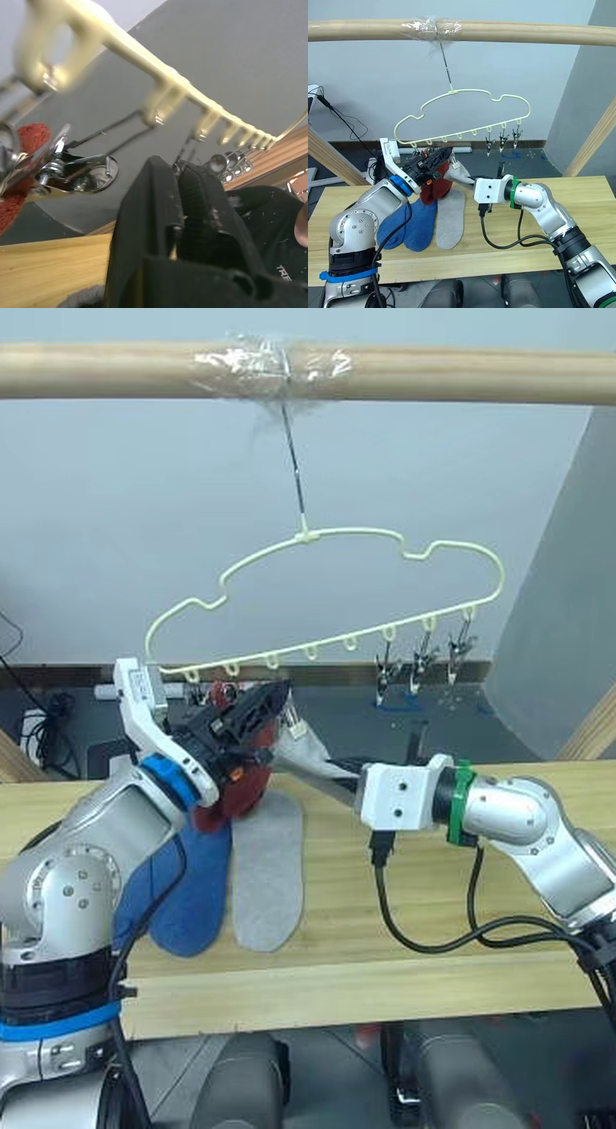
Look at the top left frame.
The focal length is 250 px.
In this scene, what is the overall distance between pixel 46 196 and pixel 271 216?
0.910 metres

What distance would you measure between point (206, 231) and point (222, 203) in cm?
1.2

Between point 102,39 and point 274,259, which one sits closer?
point 102,39

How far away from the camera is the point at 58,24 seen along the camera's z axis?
3.89 inches

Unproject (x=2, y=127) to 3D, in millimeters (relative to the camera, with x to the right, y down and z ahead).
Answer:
(-69, -12, 113)

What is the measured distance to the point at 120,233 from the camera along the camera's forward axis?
0.069 metres

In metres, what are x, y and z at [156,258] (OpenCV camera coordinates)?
(0.000, 0.021, 0.051)

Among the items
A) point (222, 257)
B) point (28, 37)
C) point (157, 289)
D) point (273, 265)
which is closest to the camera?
point (157, 289)

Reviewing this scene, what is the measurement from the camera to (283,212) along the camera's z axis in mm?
874

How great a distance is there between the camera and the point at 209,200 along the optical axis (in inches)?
2.94

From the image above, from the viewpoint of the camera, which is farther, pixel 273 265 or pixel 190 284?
pixel 273 265

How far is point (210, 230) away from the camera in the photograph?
0.068m

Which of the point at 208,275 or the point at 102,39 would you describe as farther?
the point at 102,39

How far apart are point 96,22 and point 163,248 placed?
88 mm

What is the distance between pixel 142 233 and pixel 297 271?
3.247ft

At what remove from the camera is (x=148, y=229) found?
0.065 meters

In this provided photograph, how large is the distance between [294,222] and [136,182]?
0.948 m

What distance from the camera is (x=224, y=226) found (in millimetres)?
68

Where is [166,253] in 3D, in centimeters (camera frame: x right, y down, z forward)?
(0.3, 2.4, 6.1)

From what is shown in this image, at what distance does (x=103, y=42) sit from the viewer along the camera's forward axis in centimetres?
10.7

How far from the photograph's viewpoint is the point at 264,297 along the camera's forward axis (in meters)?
0.050

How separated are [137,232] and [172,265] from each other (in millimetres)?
19

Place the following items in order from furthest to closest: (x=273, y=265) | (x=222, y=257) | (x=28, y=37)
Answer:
(x=273, y=265) → (x=28, y=37) → (x=222, y=257)
